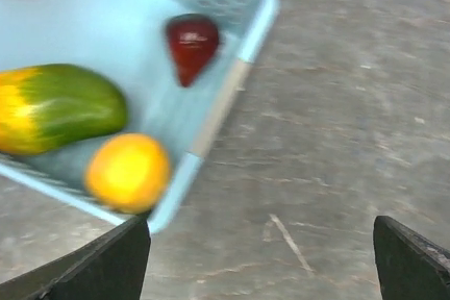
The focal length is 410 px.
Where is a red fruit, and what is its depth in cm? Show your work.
Pixel: (193, 35)
Edges: (187, 15), (202, 69)
Size in the image = √((202 - 187)² + (69 - 15)²) = 56 px
Real size ≈ 4.5 cm
Distance from the camera = focal length · real size / size in the image = 410 · 4.5 / 56 = 32.9 cm
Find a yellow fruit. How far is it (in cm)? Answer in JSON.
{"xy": [128, 173], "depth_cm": 28.8}
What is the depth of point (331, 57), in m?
0.408
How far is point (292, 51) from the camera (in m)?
0.399
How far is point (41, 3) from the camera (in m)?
0.345
